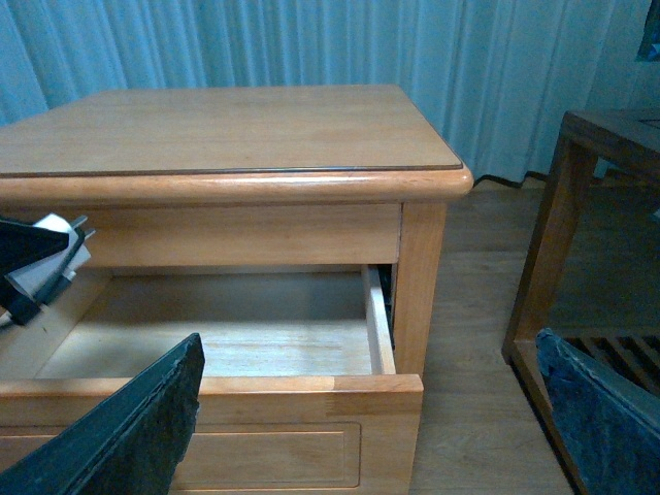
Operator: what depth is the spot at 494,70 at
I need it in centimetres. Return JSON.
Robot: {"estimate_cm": 159}
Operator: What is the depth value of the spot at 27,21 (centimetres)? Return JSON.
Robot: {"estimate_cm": 117}
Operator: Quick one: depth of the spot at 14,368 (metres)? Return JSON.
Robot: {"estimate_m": 0.37}
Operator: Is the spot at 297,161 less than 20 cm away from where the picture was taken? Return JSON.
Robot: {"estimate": false}
